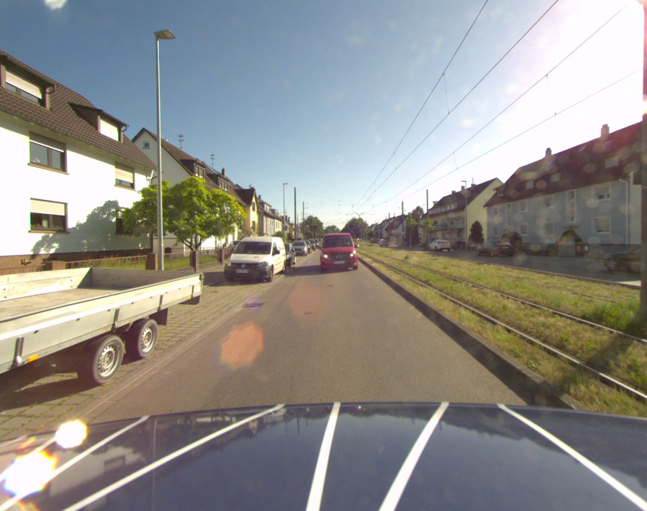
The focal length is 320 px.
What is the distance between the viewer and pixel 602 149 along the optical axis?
1144 inches

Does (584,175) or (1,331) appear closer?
(1,331)

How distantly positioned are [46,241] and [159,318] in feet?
43.8

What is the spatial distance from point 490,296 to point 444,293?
1.24 m

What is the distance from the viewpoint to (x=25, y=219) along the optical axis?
13.1 m

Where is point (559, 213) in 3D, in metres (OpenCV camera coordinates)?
(23.64, -4.22, 30.67)

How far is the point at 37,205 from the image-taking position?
45.0 ft

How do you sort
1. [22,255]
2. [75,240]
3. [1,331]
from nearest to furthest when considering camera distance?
[1,331], [22,255], [75,240]

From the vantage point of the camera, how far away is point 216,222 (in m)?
18.9

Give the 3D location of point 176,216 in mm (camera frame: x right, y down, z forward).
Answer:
(-7871, -2132, 17507)

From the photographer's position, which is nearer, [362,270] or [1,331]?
[1,331]

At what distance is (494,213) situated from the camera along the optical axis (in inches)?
1724

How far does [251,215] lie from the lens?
44.0m

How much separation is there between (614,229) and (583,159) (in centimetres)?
1024

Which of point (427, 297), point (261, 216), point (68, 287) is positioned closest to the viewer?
point (68, 287)

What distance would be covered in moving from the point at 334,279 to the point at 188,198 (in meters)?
9.59

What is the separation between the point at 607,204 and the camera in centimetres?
2511

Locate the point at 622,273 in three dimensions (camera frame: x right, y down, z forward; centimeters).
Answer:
(1417, 83, 1451)

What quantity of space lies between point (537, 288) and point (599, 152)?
2943 centimetres

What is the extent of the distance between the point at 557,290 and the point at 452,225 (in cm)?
4915

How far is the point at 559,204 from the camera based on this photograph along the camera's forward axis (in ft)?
101

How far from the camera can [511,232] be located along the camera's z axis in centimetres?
3429
